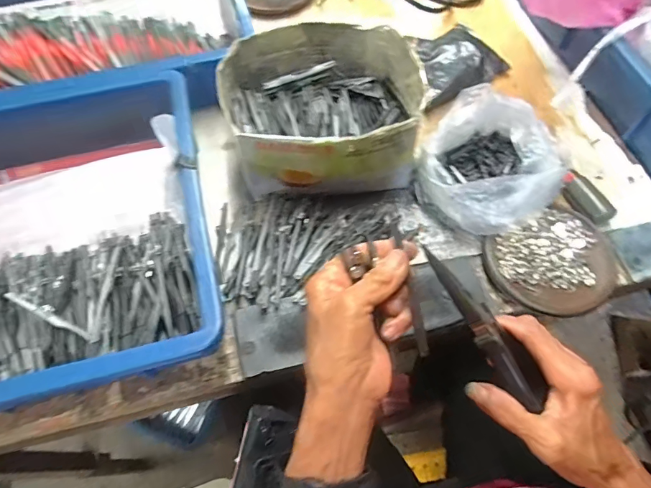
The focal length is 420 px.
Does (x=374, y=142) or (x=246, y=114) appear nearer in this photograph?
(x=374, y=142)

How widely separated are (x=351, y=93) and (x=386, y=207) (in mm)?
125

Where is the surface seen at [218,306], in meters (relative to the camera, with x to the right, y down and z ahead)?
(-0.077, 0.045, 0.300)

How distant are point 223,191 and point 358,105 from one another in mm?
164

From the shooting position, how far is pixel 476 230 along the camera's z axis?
0.385 metres

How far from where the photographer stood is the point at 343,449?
0.240 meters

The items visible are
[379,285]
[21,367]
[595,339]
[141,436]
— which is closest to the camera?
[379,285]

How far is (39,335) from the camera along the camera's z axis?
317 mm

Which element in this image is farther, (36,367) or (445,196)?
(445,196)

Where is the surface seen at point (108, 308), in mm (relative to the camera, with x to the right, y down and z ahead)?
(-171, 51, 326)

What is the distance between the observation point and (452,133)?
0.395 m

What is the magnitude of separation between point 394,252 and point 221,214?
0.208 metres

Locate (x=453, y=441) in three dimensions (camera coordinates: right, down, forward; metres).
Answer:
(0.148, 0.230, 0.483)

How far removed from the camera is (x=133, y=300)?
33.0 cm

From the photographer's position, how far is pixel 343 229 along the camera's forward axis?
0.400m

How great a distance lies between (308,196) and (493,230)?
17.9cm

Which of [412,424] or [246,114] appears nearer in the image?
[246,114]

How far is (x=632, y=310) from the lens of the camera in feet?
2.543

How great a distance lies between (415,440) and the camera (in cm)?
51.9

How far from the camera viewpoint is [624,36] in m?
0.419

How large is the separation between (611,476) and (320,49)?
43.1 cm

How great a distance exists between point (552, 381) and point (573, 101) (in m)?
0.354

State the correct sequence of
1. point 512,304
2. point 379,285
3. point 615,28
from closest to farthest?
point 379,285 → point 512,304 → point 615,28
